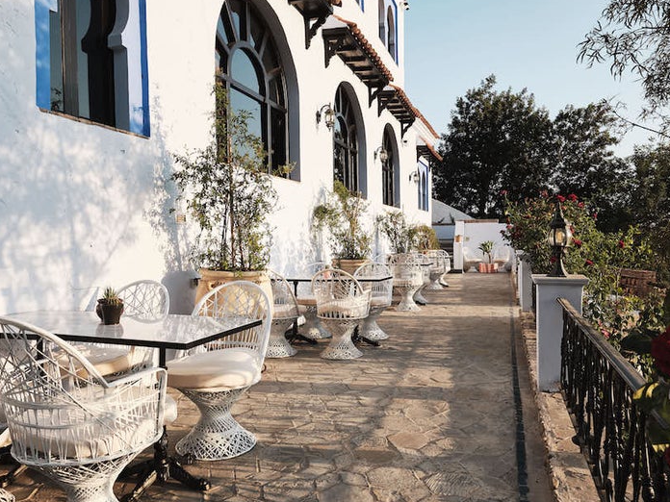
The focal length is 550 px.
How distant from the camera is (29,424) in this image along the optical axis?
2.39 metres

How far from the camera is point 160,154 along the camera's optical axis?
5561mm

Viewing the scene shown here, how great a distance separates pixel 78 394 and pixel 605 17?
4.82 metres

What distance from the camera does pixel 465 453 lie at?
357 cm

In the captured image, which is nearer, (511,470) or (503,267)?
(511,470)

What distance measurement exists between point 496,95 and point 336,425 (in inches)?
1338

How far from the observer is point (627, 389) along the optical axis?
88.8 inches

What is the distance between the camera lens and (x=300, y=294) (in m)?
8.30

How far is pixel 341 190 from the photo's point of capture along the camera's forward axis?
10.2 meters

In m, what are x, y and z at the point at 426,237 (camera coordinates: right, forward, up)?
(2.93, 17.35, 0.44)

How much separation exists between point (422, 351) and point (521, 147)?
29.3 m

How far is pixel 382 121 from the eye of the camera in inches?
555

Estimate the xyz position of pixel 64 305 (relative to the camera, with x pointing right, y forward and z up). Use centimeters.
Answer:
(-214, 440, -43)

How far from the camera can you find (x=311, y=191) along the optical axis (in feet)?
30.7

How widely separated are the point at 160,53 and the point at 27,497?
4.17 m

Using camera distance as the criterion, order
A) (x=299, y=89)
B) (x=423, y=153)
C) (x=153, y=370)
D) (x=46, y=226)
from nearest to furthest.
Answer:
(x=153, y=370) → (x=46, y=226) → (x=299, y=89) → (x=423, y=153)

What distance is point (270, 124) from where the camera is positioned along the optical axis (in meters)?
8.49

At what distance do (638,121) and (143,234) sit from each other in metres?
4.82

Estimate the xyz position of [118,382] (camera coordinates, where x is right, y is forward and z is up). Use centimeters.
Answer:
(-92, 237, -56)

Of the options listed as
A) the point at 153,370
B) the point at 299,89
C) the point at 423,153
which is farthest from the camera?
the point at 423,153

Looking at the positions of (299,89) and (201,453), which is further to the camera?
(299,89)

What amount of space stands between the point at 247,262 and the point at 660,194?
2248 centimetres

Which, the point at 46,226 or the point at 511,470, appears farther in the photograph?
the point at 46,226
